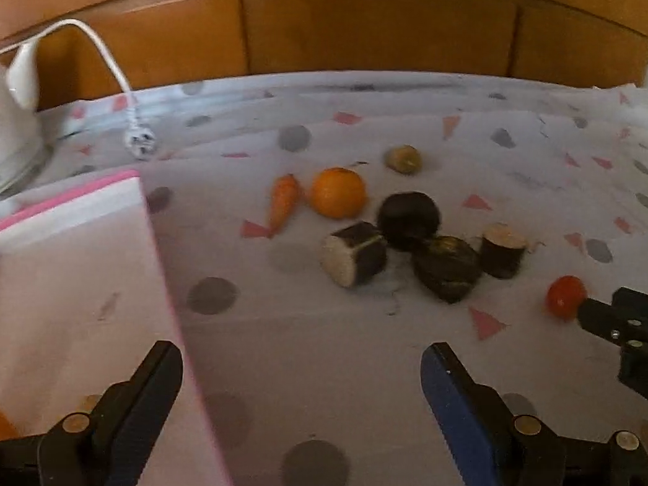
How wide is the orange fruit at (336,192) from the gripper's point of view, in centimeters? 4.0 cm
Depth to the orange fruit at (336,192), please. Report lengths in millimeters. 267 mm
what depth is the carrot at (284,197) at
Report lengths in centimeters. 28.0 cm
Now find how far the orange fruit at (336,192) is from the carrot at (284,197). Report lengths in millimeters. 39 mm
